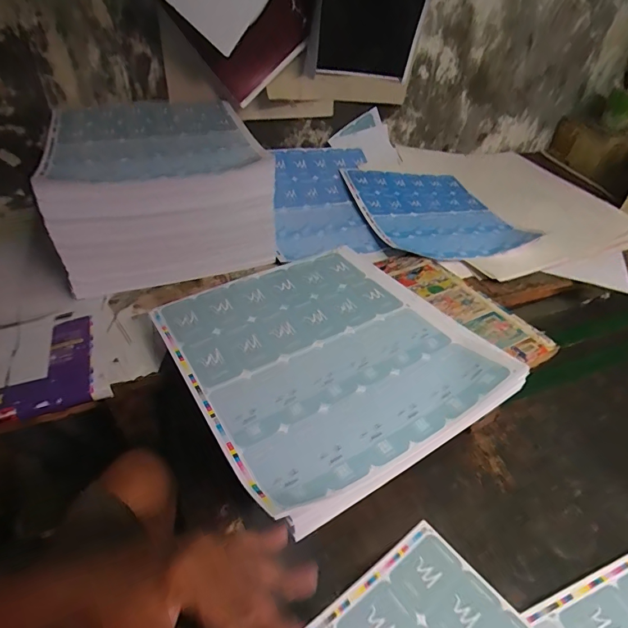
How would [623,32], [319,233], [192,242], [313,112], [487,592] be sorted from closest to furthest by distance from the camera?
[487,592], [192,242], [319,233], [313,112], [623,32]

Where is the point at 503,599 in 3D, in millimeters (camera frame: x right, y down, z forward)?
(226, 341, 506)

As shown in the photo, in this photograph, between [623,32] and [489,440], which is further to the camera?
[623,32]

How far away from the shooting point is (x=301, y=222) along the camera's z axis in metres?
0.94

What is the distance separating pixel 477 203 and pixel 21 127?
1105mm

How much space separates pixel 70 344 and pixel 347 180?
70.7 centimetres

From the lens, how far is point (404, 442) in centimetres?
46.5

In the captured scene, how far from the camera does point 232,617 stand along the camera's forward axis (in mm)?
295

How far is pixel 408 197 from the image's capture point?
1.03 m

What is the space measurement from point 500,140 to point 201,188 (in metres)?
1.04

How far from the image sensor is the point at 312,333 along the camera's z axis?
607 mm

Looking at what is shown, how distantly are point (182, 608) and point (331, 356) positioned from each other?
33.4cm

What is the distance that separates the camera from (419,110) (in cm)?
116.4

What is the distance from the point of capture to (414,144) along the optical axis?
1227 millimetres

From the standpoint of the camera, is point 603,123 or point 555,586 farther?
point 603,123

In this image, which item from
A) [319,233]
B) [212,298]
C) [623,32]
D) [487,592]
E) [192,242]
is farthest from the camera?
[623,32]

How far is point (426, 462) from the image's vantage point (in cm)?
63.4

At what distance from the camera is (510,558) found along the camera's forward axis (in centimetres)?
54.3

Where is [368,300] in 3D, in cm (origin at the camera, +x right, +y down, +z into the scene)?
(8.5, -2.1, 66.4)

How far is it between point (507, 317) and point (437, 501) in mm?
316

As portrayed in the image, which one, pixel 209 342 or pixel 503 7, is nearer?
pixel 209 342

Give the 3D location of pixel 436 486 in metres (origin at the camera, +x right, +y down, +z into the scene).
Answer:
(0.176, 0.248, 0.608)

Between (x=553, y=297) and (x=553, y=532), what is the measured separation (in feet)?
1.73
